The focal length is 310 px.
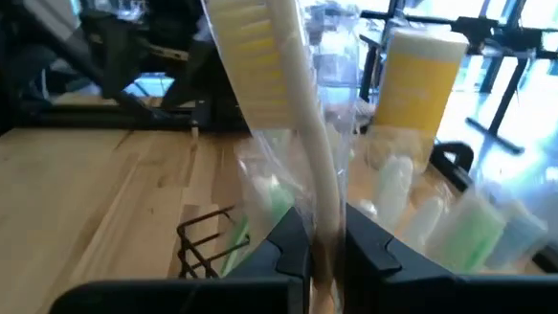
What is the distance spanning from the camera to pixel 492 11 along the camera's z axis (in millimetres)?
3038

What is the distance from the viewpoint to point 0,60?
48.7cm

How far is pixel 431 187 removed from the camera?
0.48 meters

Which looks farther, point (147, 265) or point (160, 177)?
point (160, 177)

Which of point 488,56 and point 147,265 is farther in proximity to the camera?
point 488,56

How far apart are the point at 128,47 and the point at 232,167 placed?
224mm

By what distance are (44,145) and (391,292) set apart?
573 millimetres

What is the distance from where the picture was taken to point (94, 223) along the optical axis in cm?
35.0

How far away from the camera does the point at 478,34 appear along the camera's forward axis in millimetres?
2092

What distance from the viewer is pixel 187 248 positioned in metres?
0.32

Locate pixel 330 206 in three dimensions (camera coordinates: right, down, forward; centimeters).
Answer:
(1.4, 1.3, 8.1)

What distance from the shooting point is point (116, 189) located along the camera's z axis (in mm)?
407

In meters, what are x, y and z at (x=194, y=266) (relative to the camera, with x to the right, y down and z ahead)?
(-0.082, 0.107, 0.303)

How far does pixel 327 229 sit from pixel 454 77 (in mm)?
427

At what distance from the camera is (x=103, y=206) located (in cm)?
37.6

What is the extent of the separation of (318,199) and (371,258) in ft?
0.07

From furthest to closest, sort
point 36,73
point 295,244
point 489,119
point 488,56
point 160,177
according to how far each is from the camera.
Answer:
point 489,119, point 488,56, point 36,73, point 160,177, point 295,244

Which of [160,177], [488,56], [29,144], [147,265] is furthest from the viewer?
[488,56]

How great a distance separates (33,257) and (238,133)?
13.67 inches

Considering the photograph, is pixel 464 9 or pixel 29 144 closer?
pixel 29 144

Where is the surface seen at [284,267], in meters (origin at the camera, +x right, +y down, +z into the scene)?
(0.001, 0.022, 0.060)

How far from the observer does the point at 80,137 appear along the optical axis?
512mm

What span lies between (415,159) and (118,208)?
1.385 feet
